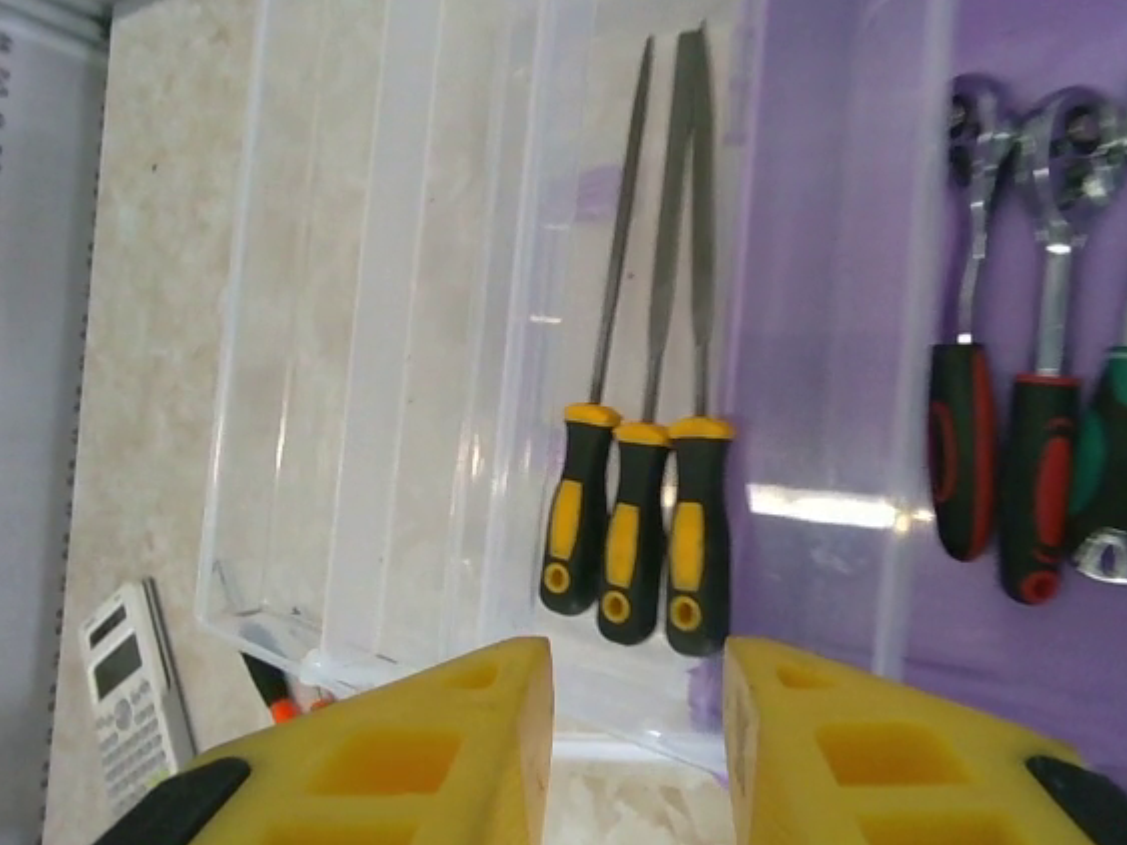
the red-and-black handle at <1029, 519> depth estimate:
22cm
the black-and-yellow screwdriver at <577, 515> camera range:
22cm
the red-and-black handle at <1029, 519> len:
6cm
